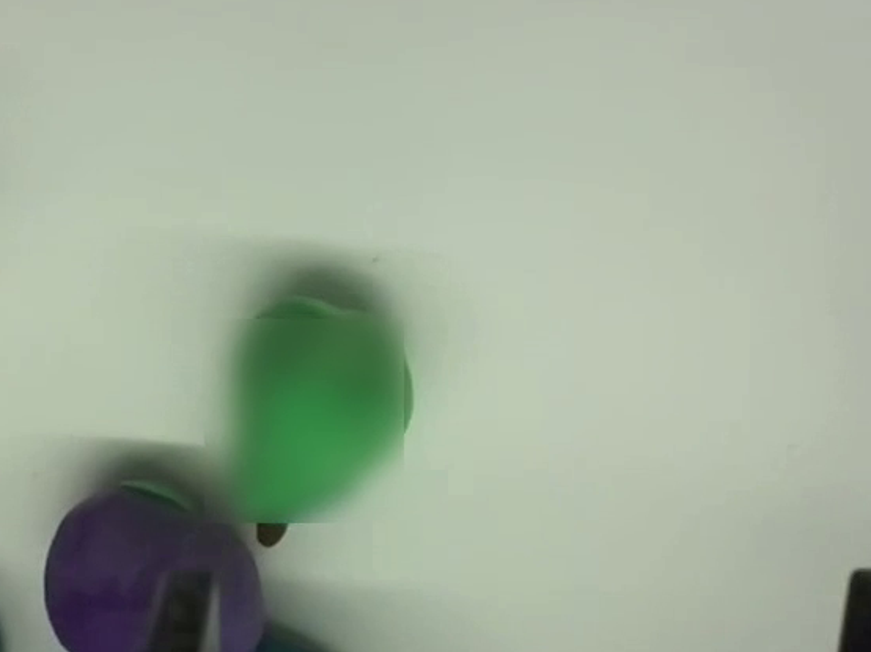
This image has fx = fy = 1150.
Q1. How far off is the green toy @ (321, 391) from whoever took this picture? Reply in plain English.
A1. Its depth is about 0.367 metres.

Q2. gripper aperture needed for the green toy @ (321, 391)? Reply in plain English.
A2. Maybe 0.058 metres.

